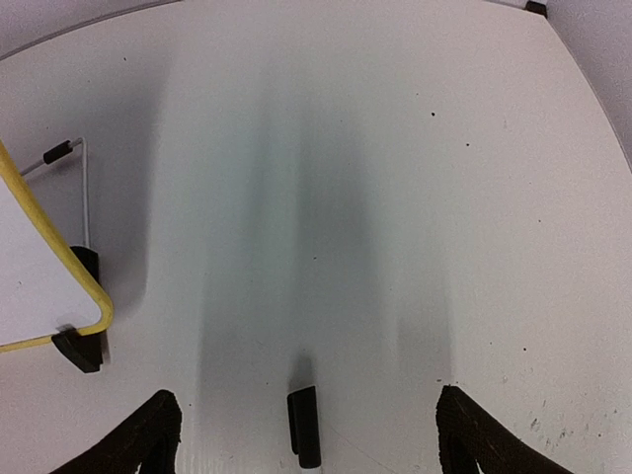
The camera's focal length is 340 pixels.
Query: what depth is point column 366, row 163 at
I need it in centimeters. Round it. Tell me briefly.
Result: Depth: 21 cm.
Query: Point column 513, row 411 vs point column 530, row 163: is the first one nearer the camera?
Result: Yes.
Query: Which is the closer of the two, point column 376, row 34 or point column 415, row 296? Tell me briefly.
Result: Point column 415, row 296.
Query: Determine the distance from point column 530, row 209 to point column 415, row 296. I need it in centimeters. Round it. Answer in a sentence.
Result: That's roughly 10 cm.
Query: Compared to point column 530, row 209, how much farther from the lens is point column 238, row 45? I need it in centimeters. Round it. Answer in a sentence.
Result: It's 6 cm farther away.
